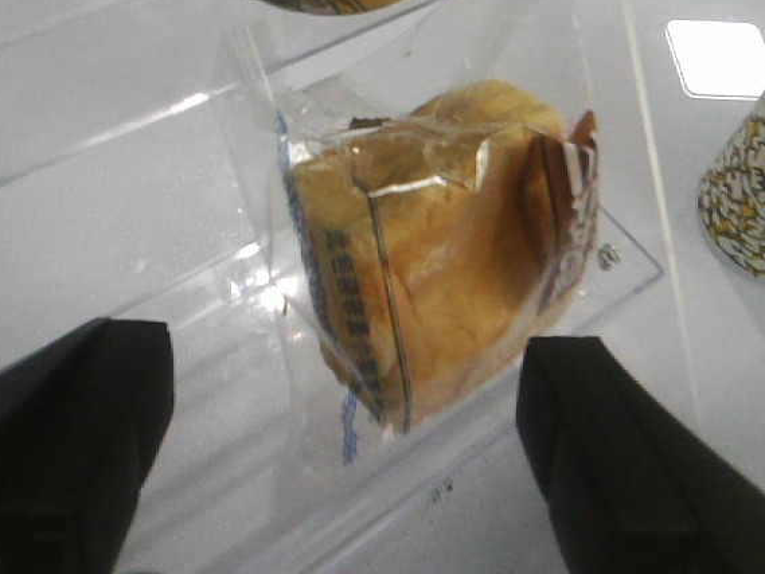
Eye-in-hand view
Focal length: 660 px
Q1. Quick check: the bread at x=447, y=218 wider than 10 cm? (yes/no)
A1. No

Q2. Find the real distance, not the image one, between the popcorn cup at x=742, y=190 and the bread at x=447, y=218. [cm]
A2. Approximately 25.0 cm

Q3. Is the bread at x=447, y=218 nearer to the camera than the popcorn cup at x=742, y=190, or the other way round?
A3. The bread

